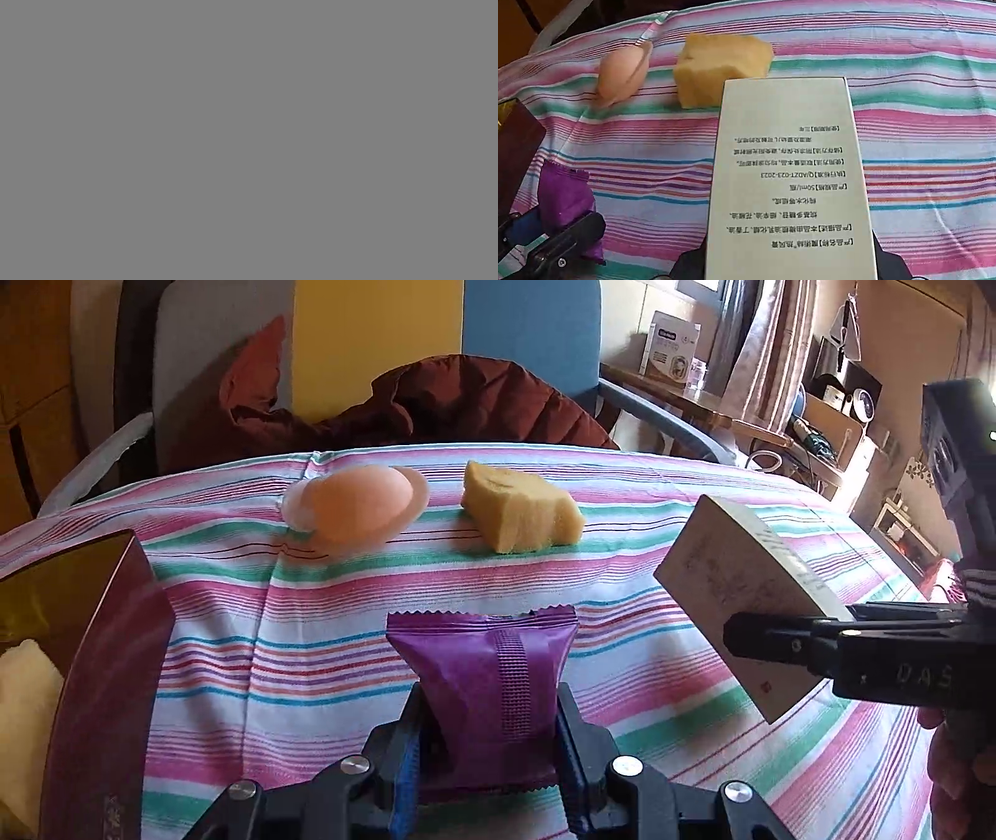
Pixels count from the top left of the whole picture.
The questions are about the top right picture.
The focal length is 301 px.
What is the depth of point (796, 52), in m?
0.25
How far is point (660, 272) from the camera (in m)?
0.15
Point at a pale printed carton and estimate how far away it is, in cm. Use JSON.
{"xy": [789, 206], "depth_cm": 9.0}
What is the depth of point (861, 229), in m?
0.09
